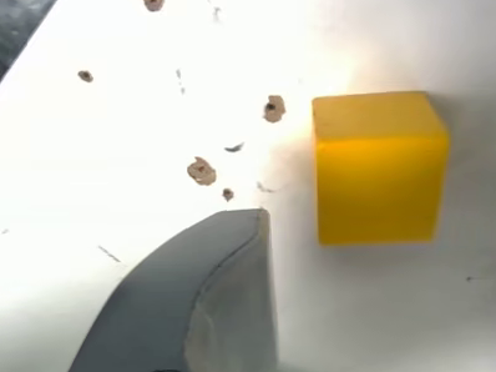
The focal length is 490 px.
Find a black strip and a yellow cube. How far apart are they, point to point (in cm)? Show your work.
Black strip: pixel (15, 3), depth: about 16.6 cm
Yellow cube: pixel (381, 142), depth: about 14.7 cm
Offset across the image: about 13.2 cm
Depth offset = 16.6 - 14.7 = 1.9 cm
Straight-line distance = sqrt(offset across the image^2 + depth offset^2) = sqrt(13.2^2 + 1.9^2) = 13.3 cm
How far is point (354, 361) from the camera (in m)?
0.266
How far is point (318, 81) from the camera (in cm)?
17.7
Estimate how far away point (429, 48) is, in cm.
16.8
